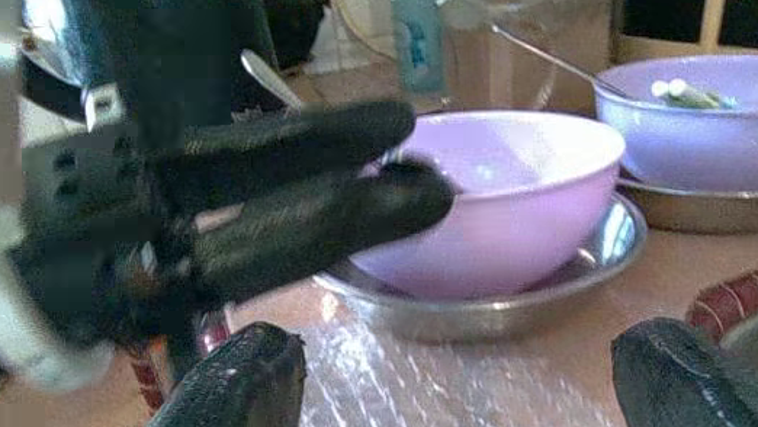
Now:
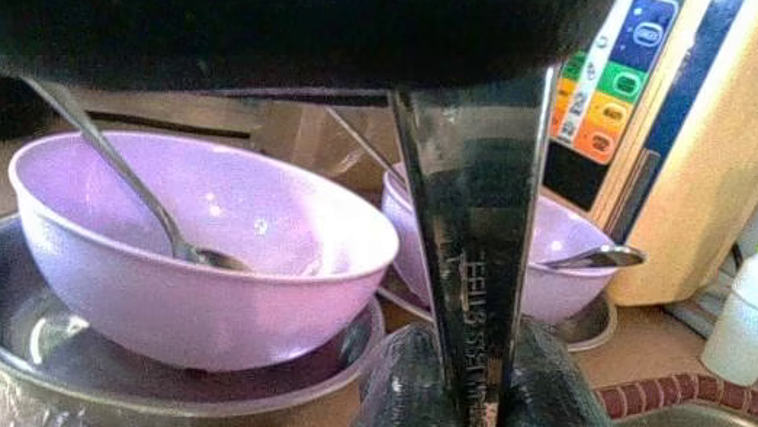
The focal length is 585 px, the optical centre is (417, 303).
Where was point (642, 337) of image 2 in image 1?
out of view
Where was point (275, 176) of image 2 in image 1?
[507, 117]
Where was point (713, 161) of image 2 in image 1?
out of view
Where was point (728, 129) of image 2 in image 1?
out of view
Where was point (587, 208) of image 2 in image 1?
out of view
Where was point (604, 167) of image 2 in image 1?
out of view
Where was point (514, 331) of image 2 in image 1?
moved
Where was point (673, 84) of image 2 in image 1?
out of view
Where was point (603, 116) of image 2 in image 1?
out of view
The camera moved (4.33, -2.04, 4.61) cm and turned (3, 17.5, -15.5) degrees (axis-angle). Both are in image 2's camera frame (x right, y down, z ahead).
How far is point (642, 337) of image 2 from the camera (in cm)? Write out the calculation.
In image 1: out of view, so can't triangulate
Depth by eye ≈ 40.7 cm
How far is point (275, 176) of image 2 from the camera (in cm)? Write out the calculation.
In image 1: (507, 117)
Lens distortion: small
With the camera's turn undone = (507, 117) rotated by (-3, -17.5, 15.5) degrees = (371, 158)
Parallax in x = 371 − 275 = 96 px
Pixels from centre = 371 − 417 = -46 px
Depth = (focal length × move right − pixels from centre × move ahead) / parallax = (585 × 4.33 − (-46) × 4.61) / 96 = (2533.05 − (-212.06)) / 96 = 2745.11 / 96 = 28.6 cm
